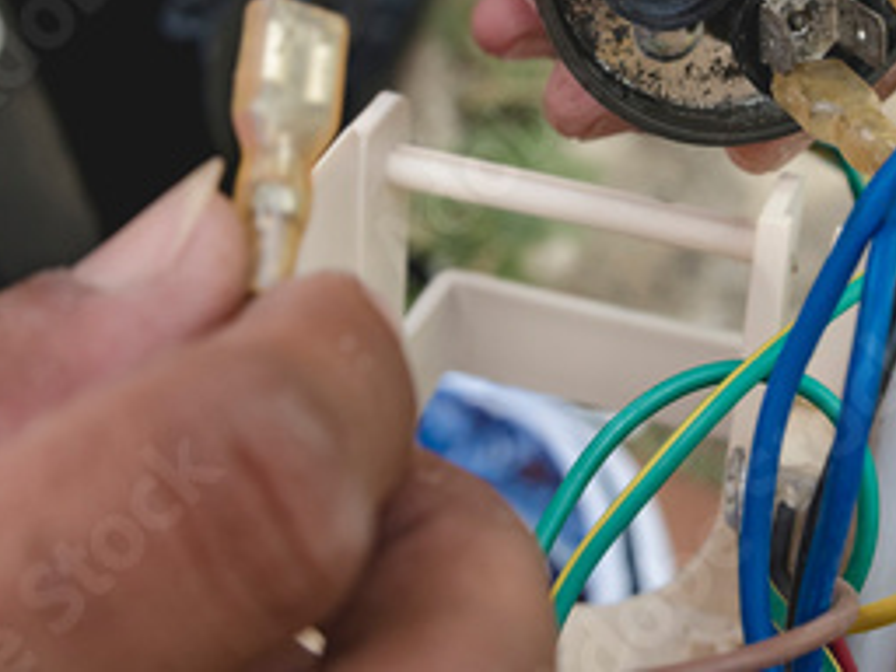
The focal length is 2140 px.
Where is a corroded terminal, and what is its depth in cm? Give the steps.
Location: (285, 120)
Edges: (264, 288), (295, 1)
Size in pixels = √((295 − 264)² + (288 − 1)²) = 289 px
Actual size ≈ 2.7 cm
Distance = focal length × actual size / size in pixels = 2140 × 2.7 / 289 = 20.0 cm
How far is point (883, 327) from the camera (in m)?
0.23
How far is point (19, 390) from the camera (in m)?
0.19
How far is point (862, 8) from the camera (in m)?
0.26
